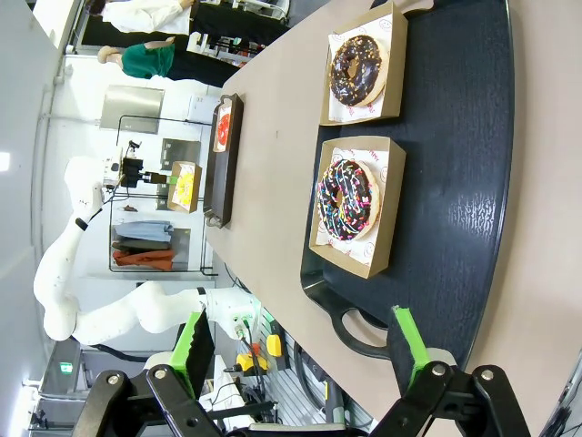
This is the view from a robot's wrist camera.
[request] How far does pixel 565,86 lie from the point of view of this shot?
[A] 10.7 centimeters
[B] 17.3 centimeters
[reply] B
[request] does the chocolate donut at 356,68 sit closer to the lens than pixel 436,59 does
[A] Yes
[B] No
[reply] B
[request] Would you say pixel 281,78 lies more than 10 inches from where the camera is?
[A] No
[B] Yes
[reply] B
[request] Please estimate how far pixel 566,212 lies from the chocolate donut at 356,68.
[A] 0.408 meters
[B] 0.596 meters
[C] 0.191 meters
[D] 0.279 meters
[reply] D
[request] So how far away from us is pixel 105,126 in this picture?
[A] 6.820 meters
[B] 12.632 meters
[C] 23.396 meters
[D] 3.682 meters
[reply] D
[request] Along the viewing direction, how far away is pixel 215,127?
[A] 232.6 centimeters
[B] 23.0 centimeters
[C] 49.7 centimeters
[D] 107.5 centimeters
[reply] D
